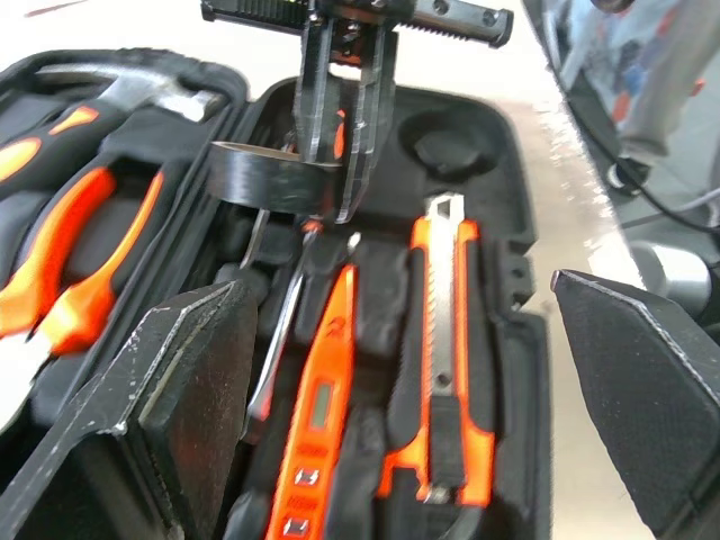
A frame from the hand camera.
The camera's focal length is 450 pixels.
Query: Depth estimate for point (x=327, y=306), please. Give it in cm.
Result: Estimated at 17.5cm.
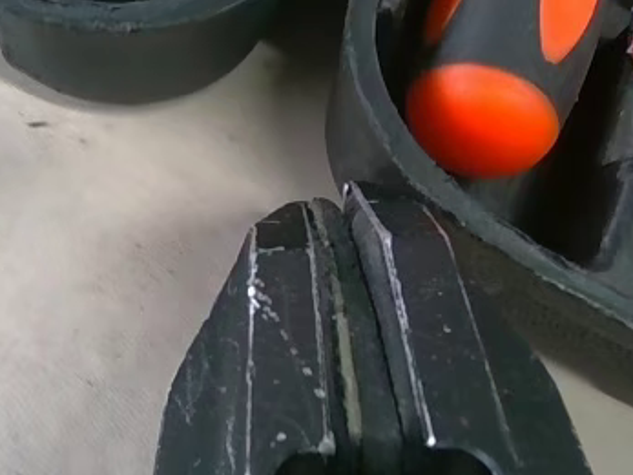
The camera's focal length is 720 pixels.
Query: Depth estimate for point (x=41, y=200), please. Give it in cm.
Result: Estimated at 10.3cm.
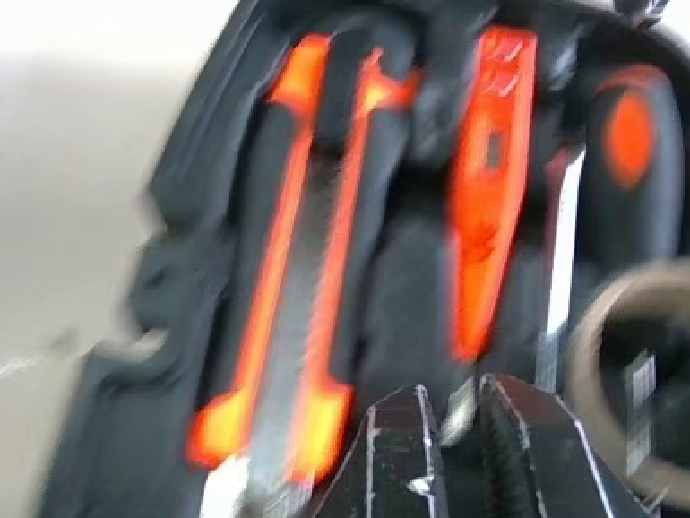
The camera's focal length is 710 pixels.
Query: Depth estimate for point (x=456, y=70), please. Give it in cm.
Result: Estimated at 19.6cm.
